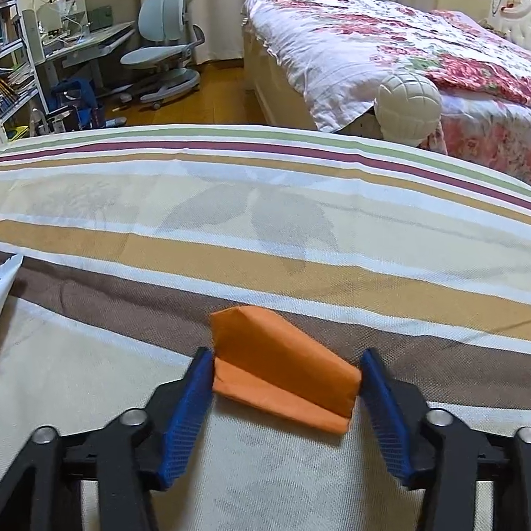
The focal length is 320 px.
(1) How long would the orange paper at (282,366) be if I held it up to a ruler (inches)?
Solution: 2.2 in.
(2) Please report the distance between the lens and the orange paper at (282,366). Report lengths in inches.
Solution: 4.3 in.
